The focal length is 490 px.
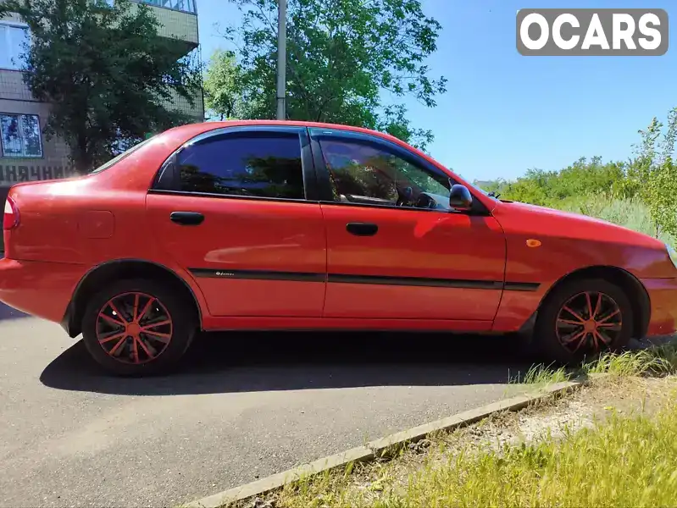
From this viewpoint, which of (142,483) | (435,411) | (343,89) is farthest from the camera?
(343,89)

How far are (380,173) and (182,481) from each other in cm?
244

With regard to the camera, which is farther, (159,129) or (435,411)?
(159,129)

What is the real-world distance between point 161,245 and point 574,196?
46.4ft

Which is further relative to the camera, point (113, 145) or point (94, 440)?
point (113, 145)

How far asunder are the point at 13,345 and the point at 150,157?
215cm

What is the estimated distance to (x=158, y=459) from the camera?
95.5 inches

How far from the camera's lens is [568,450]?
231 cm

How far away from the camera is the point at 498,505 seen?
1948mm

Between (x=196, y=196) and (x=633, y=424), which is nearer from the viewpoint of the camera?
(x=633, y=424)

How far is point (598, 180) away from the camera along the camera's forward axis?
15180 mm

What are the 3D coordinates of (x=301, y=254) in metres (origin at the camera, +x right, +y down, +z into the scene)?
(-0.26, 0.00, 3.35)

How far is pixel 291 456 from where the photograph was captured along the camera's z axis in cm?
246

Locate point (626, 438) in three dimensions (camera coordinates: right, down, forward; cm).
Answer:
(142, 91, 239)

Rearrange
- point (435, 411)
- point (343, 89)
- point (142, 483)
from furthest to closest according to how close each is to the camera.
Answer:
1. point (343, 89)
2. point (435, 411)
3. point (142, 483)

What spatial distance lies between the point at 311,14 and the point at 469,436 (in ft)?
47.4

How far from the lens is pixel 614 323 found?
368cm

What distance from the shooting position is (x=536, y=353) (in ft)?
12.5

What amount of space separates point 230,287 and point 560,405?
2261 mm

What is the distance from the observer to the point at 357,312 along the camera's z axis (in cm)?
346

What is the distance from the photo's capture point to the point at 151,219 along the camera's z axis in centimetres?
325

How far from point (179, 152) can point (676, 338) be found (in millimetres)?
4527

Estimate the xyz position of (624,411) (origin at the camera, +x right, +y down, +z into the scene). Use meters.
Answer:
(1.70, 0.94, 2.89)
